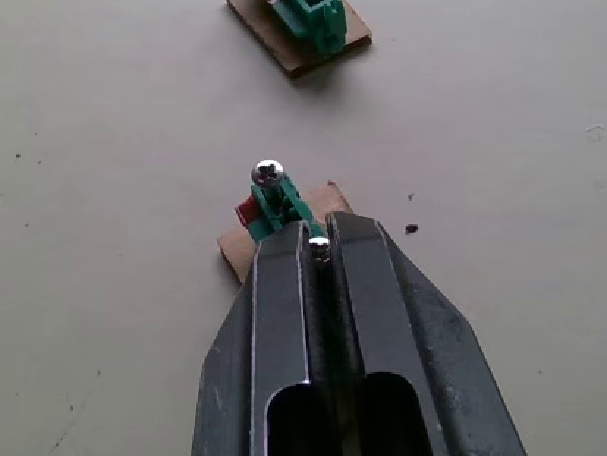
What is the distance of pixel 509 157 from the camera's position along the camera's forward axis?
0.13 m

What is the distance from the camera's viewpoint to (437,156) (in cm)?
13.0

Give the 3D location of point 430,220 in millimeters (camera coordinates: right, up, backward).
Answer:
(27, 2, -122)

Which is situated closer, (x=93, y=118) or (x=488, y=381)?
(x=488, y=381)

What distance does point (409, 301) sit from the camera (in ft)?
0.24

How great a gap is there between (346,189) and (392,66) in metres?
0.04

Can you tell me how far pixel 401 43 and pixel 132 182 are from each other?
7.7 centimetres

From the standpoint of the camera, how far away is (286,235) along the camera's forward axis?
0.327 ft

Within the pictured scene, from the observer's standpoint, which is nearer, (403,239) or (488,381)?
(488,381)

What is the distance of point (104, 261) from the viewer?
0.402 feet

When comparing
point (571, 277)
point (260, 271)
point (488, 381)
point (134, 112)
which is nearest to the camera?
point (488, 381)

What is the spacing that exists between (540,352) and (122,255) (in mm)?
85

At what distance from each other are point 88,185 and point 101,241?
0.63 inches

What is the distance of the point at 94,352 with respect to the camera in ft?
0.37

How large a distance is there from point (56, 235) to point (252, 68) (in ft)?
0.21

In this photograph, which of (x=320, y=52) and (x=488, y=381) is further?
(x=320, y=52)

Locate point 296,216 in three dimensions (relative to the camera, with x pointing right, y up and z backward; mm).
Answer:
(-1, 2, -105)

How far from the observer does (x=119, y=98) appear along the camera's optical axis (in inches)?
5.72

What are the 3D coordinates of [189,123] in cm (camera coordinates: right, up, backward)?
(-2.8, 2.6, -14.0)

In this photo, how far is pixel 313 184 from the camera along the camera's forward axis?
129mm

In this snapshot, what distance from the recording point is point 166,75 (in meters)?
0.15

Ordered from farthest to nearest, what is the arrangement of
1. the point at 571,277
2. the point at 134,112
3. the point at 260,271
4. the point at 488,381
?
the point at 134,112 → the point at 571,277 → the point at 260,271 → the point at 488,381

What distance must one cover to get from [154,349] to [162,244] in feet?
0.08
